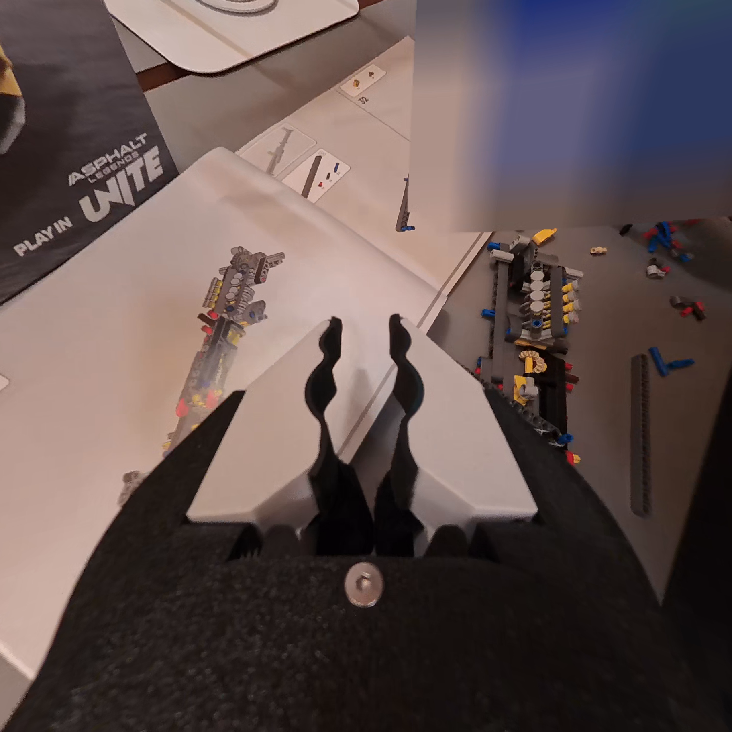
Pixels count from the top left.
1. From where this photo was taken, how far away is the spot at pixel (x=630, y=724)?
Approx. 3.8 centimetres
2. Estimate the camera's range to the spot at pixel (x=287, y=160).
Approx. 24.8 centimetres
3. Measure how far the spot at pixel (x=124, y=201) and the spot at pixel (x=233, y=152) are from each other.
Approx. 9.3 centimetres
